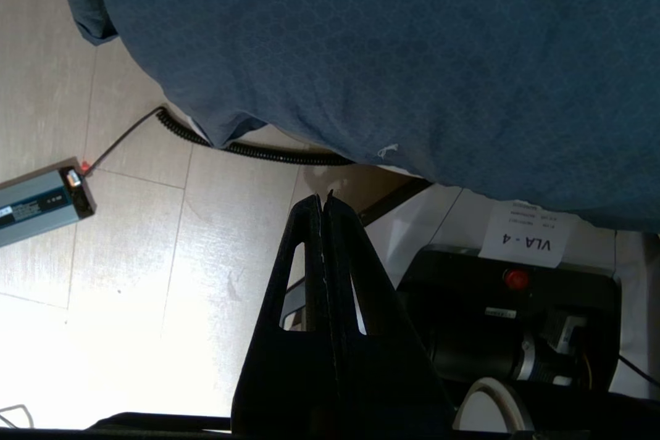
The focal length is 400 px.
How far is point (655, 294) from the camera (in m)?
0.489
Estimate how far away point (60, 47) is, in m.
0.697
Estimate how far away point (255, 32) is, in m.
0.193
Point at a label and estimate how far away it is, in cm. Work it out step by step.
Position in the image: (526, 238)
Edge pixels: (488, 226), (566, 245)
Size in the image = sqrt((566 - 488)**2 + (245 - 226)**2) = 80 px
Actual size ~ 9.8 cm
Depth = focal length * actual size / size in the image = 400 * 9.8 / 80 = 49.0 cm
